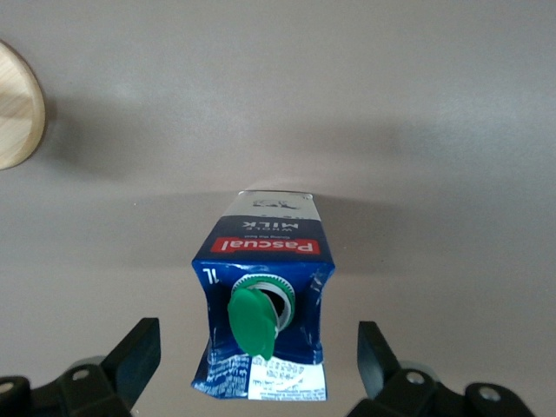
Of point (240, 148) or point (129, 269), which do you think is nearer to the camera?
point (240, 148)

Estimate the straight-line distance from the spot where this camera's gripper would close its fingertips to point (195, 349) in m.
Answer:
0.27

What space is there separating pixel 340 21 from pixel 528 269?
1.077 feet

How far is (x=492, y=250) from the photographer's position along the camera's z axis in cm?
36.1

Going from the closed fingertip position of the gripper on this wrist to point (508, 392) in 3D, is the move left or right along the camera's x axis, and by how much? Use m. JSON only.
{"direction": "right", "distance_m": 0.076}

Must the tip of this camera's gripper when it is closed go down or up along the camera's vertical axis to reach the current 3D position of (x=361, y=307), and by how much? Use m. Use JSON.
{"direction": "down", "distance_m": 0.046}

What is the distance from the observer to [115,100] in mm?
325

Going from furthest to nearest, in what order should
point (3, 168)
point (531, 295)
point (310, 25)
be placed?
1. point (531, 295)
2. point (3, 168)
3. point (310, 25)

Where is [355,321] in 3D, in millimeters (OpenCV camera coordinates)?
(86, 124, 383)

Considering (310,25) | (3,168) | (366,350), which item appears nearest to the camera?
(366,350)

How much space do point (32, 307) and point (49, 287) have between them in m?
0.03

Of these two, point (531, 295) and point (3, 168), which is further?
point (531, 295)

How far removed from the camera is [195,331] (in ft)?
1.27

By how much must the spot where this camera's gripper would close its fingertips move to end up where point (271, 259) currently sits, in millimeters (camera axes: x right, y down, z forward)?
(6, -39, 4)

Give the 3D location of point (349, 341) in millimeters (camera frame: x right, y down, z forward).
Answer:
(80, 151, 390)

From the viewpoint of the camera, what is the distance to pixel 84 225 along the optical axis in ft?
1.17

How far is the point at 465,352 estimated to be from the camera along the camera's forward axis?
1.288 ft

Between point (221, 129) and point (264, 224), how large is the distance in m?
0.15

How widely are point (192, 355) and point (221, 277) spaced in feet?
0.92

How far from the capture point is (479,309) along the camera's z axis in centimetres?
37.9

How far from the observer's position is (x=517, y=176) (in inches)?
13.42

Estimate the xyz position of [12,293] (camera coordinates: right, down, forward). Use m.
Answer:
(-0.303, 0.092, 0.378)

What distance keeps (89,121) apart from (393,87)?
299 mm

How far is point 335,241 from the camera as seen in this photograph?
36.0 centimetres

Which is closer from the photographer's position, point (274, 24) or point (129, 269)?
point (274, 24)

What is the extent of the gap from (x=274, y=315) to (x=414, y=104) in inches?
10.51

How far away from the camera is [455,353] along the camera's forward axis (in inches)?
15.48
